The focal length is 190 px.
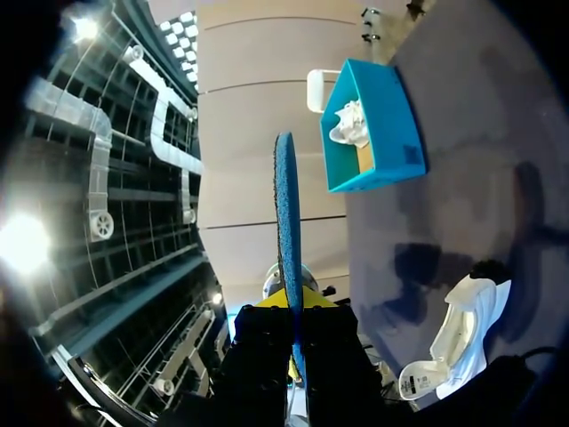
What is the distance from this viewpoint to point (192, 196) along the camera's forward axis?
234.20 inches

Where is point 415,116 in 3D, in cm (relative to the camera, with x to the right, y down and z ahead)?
(27.4, -23.8, 32.2)

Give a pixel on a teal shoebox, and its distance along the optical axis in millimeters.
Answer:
(378, 133), 318 millimeters

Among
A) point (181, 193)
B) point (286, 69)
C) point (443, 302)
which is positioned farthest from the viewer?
point (181, 193)

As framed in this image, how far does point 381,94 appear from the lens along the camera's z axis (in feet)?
1.052

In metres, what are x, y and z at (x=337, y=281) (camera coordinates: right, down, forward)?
(0.472, 0.738, 2.081)

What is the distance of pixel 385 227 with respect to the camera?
55.3 centimetres

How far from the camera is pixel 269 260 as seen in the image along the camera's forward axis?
1.842 metres

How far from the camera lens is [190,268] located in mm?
5181

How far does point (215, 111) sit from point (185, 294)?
5736 mm

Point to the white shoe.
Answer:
(453, 342)

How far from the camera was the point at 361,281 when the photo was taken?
78.2cm

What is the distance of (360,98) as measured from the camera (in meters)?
0.316

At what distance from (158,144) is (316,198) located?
495.1 cm

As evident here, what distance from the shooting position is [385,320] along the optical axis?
1.769ft

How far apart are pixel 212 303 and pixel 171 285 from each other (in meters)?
2.137

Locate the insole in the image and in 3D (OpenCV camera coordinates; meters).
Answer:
(286, 196), at (-0.004, -0.009, 0.078)

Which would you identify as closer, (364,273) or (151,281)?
(364,273)

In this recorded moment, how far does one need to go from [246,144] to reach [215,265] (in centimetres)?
129.8

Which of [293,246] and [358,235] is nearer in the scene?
[293,246]
